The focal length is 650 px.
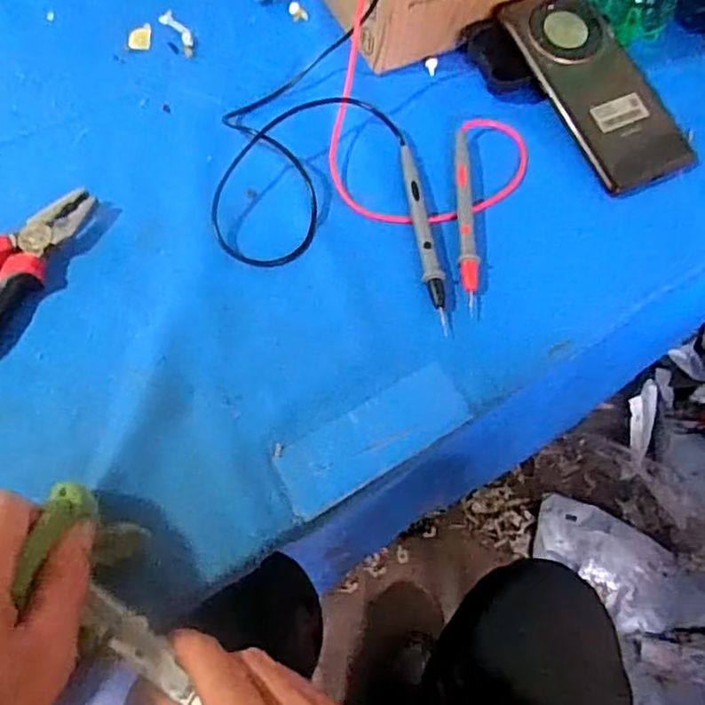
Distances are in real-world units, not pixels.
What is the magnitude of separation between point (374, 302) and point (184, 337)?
11.9cm

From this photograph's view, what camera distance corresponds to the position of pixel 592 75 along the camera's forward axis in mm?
543

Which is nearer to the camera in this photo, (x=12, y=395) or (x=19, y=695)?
(x=19, y=695)

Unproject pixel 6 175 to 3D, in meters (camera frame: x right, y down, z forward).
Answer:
(-0.242, -0.124, 0.455)

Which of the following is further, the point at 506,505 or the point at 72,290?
the point at 506,505

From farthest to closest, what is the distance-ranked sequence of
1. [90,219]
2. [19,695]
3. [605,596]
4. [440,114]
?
[605,596]
[440,114]
[90,219]
[19,695]

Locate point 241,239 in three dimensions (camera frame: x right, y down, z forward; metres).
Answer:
(-0.073, -0.075, 0.428)

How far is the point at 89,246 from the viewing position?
42.5 cm

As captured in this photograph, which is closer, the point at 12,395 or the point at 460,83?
the point at 12,395

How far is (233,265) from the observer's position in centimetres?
42.0

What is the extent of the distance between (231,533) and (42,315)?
186 millimetres

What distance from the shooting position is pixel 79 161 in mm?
464

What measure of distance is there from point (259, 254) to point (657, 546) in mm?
793

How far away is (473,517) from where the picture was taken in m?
0.983

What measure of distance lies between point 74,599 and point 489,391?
0.800 ft

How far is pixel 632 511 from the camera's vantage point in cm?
96.8

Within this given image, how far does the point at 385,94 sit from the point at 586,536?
2.360 feet

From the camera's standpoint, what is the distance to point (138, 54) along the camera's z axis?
20.33 inches

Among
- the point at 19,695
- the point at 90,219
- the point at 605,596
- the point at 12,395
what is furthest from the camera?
the point at 605,596

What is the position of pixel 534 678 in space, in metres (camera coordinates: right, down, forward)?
(0.127, 0.228, 0.454)

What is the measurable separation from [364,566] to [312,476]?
643mm

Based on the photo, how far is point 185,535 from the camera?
1.127 ft

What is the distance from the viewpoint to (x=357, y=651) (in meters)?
0.902
